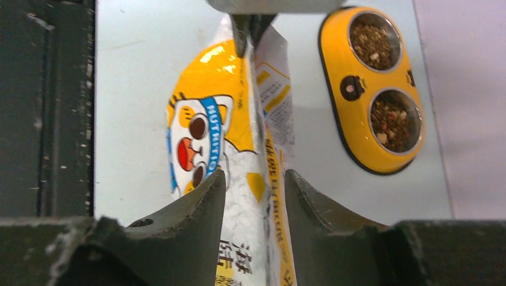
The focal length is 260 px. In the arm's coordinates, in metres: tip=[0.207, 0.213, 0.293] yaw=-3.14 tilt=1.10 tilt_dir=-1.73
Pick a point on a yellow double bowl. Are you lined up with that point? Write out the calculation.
Yellow double bowl: at (357, 83)
Going straight down, the gripper lands at: (235, 178)
Offset right in the picture ≈ 0.283 m
Offset up in the picture ≈ 0.196 m
Picture right, in the arm's axes = (cos(yaw), sin(yaw)) = (cos(-3.14), sin(-3.14)) = (-1.000, -0.002)
Picture up, in the arm's axes = (-sin(yaw), cos(yaw)) = (0.002, -1.000)
Move = offset right × picture right + offset up × picture up = 0.283 × (-1.000, -0.002) + 0.196 × (0.002, -1.000) = (-0.283, -0.197) m
Goal = tip + move = (0.207, 0.213) + (-0.283, -0.197) = (-0.076, 0.016) m
Distance to move = √((-0.283)² + (-0.197)²) = 0.345 m
Lined up (within 0.02 m)? 0.345 ≥ 0.02, so no
